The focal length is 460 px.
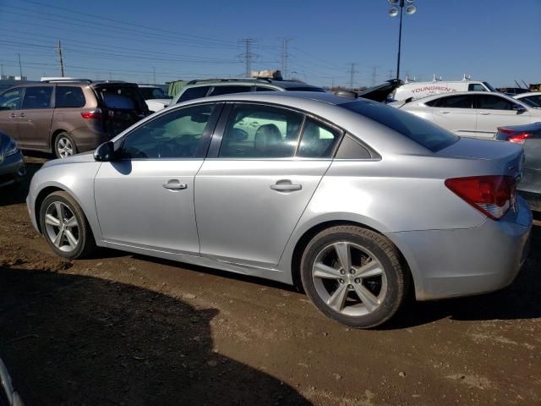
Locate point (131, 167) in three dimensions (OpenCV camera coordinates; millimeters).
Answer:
(-1171, -303, 3887)

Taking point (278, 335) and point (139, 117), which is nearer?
point (278, 335)

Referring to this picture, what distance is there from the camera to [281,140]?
3355mm

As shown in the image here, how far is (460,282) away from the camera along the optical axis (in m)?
2.84

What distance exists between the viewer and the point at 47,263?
4.32 metres

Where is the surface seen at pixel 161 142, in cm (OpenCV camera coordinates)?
(-92, -51, 391)

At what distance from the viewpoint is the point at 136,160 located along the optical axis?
390 cm

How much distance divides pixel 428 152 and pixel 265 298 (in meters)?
1.66

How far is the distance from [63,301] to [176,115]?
5.68 ft

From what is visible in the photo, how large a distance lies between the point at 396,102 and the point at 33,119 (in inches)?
368

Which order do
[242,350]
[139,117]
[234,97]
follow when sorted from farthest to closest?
[139,117] > [234,97] > [242,350]

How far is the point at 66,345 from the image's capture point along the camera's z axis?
297cm

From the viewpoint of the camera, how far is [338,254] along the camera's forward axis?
3.09 metres

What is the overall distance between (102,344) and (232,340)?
2.73ft

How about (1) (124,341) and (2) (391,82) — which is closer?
(1) (124,341)

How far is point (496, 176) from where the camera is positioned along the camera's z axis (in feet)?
9.19

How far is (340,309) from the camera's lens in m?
3.18

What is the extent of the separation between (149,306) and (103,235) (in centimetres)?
99

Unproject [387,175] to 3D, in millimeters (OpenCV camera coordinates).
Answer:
(739, -173, 2912)

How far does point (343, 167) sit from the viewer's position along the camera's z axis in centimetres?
306

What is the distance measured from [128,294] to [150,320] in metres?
0.51

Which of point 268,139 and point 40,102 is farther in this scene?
point 40,102

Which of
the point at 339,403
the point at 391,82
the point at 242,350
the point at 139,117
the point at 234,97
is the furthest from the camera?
the point at 139,117
